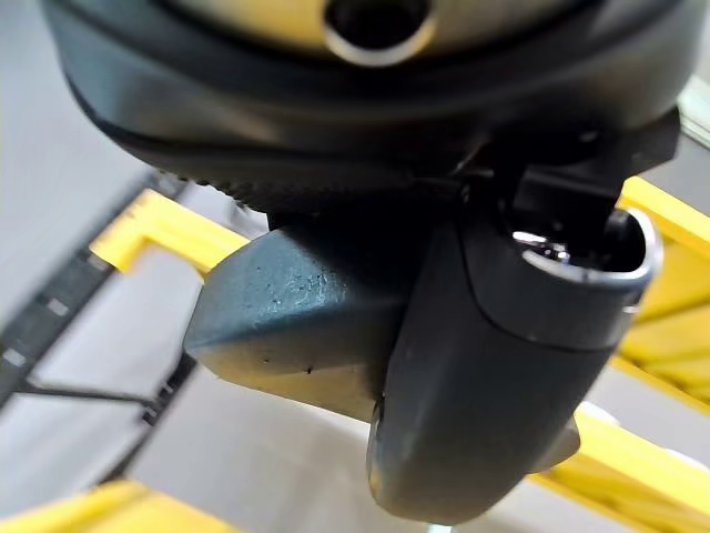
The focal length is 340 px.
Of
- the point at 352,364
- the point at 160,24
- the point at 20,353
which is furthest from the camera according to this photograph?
the point at 20,353

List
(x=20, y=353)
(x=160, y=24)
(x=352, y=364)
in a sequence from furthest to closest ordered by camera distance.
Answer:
(x=20, y=353) > (x=352, y=364) > (x=160, y=24)

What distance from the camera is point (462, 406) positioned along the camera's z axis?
6.5 centimetres

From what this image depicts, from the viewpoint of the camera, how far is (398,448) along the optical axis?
7.6 cm

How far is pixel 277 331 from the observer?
0.266 feet

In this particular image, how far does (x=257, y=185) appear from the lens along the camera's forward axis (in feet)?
0.21

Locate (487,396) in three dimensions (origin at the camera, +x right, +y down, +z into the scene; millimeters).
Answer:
(21, 22, 63)

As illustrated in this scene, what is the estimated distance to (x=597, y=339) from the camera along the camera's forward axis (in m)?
0.06

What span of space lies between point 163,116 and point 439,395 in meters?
0.07

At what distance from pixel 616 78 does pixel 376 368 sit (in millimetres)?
69

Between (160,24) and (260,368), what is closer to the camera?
(160,24)

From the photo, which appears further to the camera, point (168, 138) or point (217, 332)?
point (217, 332)

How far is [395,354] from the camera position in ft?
0.25

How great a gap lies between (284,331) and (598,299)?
6.3 cm

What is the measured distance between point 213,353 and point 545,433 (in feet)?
0.28

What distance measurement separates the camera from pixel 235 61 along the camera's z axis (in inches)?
1.71

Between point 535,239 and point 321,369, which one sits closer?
point 535,239

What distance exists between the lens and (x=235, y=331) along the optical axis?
87mm

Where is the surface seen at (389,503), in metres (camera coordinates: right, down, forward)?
(0.004, 0.056, 0.086)

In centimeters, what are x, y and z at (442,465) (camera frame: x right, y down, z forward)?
(1.5, 4.1, 7.5)

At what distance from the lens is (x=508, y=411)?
6.4cm

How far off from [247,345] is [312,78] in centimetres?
6.5
